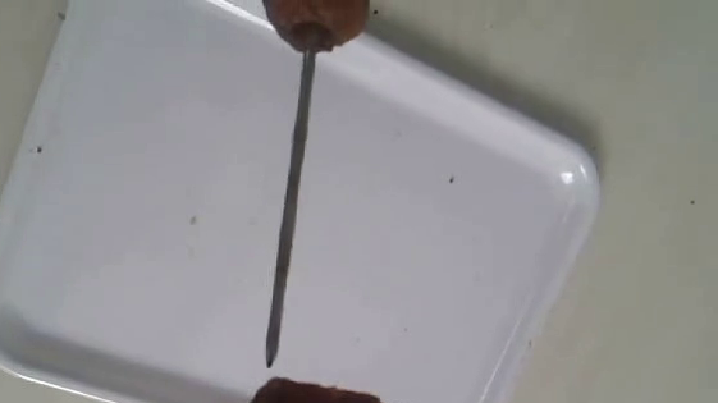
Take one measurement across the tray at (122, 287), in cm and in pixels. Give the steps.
Physical span ≈ 26.6 cm
Opposite edges: (18, 152), (544, 315)
Apparent span = √((544 - 18)² + (315 - 152)²) = 551 px
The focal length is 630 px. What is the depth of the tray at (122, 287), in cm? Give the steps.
Depth = focal length · physical span / apparent span = 630 · 26.6 / 551 = 30.4 cm
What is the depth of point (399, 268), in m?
0.315
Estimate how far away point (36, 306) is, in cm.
28.1
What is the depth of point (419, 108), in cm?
29.9
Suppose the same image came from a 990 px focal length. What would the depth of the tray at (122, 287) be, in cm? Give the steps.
Depth = focal length · physical span / apparent span = 990 · 26.6 / 551 = 47.8 cm
